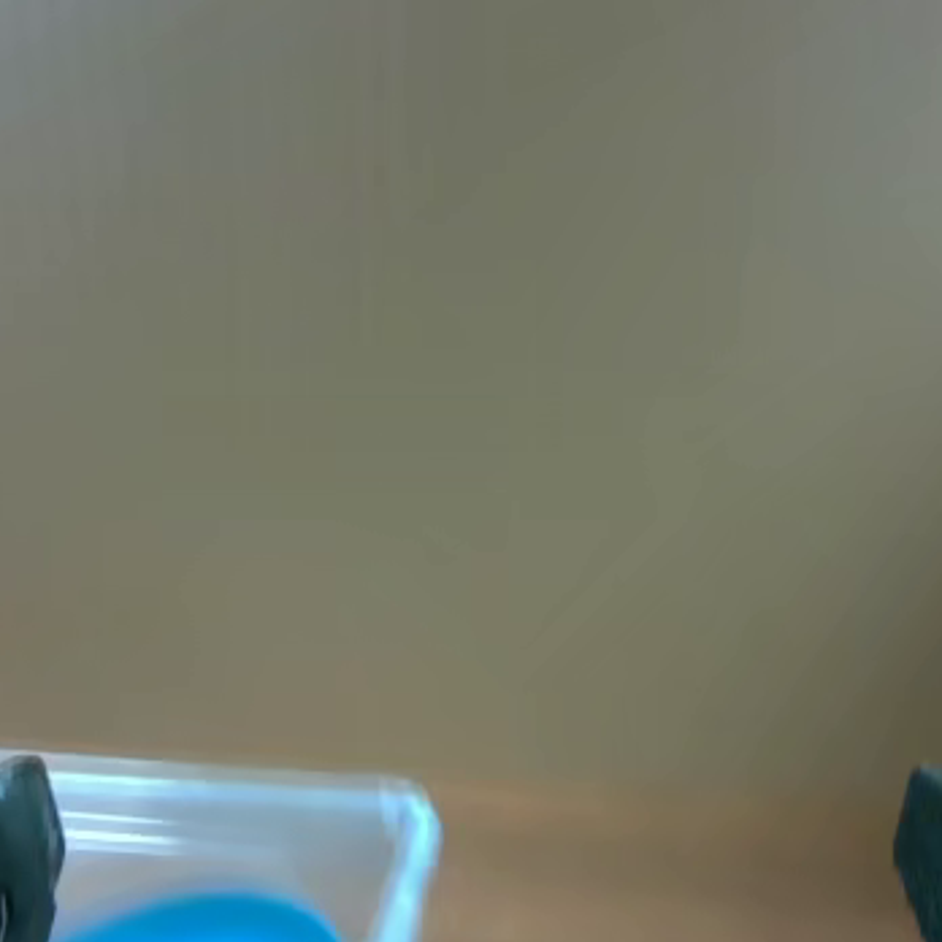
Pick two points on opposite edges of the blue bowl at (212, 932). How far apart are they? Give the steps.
Actual span ≈ 15.1 cm
Opposite edges: (82, 933), (334, 933)
Span in pixels = 334 − 82 = 252 px
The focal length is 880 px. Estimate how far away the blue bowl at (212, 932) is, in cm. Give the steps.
Depth = focal length × actual span / span in pixels = 880 × 15.1 / 252 = 52.7 cm
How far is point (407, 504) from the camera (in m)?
0.697
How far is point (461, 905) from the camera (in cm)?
62.7
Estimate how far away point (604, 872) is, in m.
0.656
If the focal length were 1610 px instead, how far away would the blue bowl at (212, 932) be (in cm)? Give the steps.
Depth = focal length × actual span / span in pixels = 1610 × 15.1 / 252 = 96.5 cm
